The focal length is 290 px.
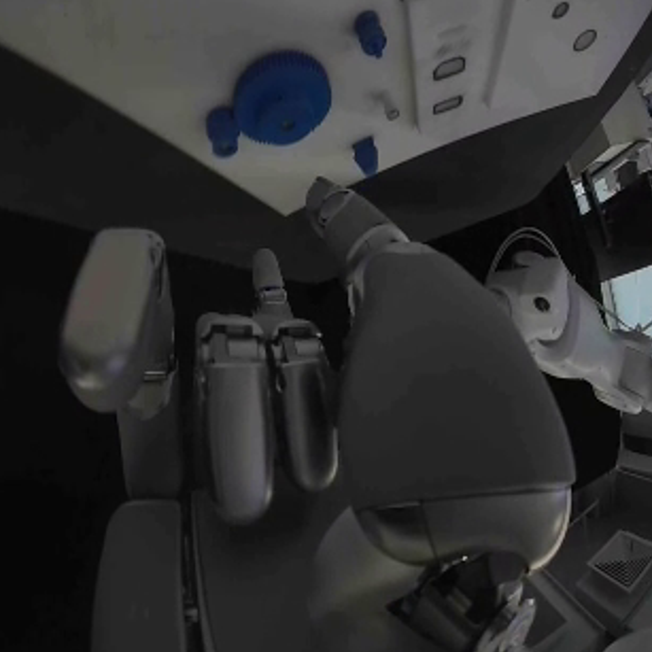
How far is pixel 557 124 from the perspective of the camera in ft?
0.774

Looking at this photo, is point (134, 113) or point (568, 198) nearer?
point (134, 113)

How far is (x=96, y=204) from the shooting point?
18.6 centimetres

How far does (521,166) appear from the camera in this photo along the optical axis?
0.338 m

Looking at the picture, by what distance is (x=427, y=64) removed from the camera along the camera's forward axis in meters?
0.141

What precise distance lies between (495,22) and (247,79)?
0.154 meters

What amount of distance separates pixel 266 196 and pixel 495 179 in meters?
0.347

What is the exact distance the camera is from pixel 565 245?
3.487ft

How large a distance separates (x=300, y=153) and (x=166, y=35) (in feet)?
0.446

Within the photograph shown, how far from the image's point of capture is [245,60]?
0.399 ft

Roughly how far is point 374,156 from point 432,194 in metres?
0.194

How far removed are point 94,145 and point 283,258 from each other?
334 millimetres

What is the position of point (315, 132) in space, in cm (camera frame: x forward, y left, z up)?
(19.5, 0.9, 11.7)

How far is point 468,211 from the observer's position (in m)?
0.486

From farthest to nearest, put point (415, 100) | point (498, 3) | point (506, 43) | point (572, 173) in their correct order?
1. point (572, 173)
2. point (415, 100)
3. point (506, 43)
4. point (498, 3)

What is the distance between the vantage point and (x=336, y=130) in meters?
0.200

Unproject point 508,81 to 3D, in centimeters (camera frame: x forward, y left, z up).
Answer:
(16.3, -14.6, 15.2)

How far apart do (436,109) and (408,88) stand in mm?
31

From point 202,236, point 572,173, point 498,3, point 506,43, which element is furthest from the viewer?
point 572,173

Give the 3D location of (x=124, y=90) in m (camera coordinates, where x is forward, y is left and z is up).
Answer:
(0.108, 0.110, 0.097)

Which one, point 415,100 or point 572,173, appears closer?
point 415,100

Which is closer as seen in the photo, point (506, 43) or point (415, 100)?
point (506, 43)

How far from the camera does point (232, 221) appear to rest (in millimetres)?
297
